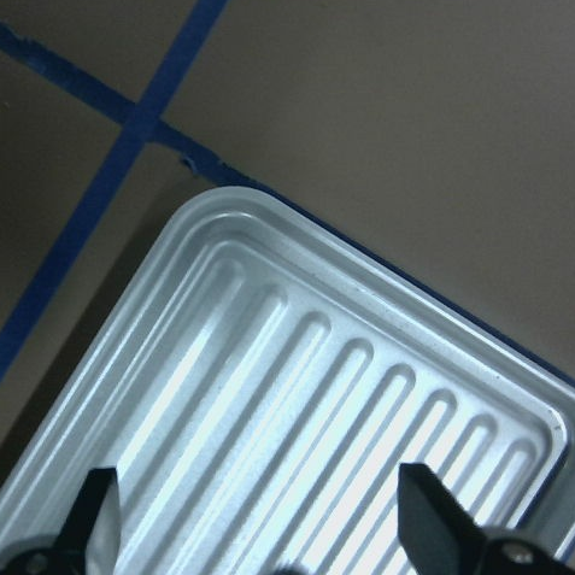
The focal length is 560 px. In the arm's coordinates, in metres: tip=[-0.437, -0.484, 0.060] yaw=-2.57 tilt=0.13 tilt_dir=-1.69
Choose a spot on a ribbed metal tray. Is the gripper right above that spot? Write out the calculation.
Ribbed metal tray: at (264, 373)
Where the gripper would land: (233, 432)
Gap right in the image ≈ 0.013 m
Gap up in the image ≈ 0.024 m
Image right, in the arm's axes = (cos(yaw), sin(yaw)) = (cos(-2.57), sin(-2.57)) = (-0.841, -0.541)
Image up, in the arm's axes = (-sin(yaw), cos(yaw)) = (0.541, -0.841)
Move = gap right · image right + gap up · image up = 0.013 · (-0.841, -0.541) + 0.024 · (0.541, -0.841) = (0.002, -0.027) m
Goal = tip + move = (-0.437, -0.484) + (0.002, -0.027) = (-0.435, -0.511) m
Distance to move = √(0.002² + (-0.027)²) = 0.027 m
Lined up (within 0.02 m)? 0.027 ≥ 0.02, so no
